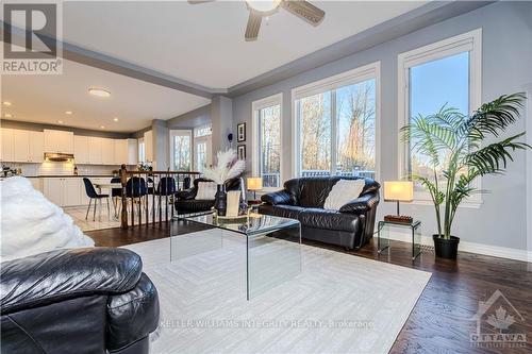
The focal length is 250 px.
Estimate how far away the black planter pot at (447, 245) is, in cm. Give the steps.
Endpoints: (432, 240), (459, 240)
True size ≈ 28.9 cm
Size in the image = 459 - 432 = 27 px
Distance = focal length · true size / size in the image = 250 · 28.9 / 27 = 267.6 cm
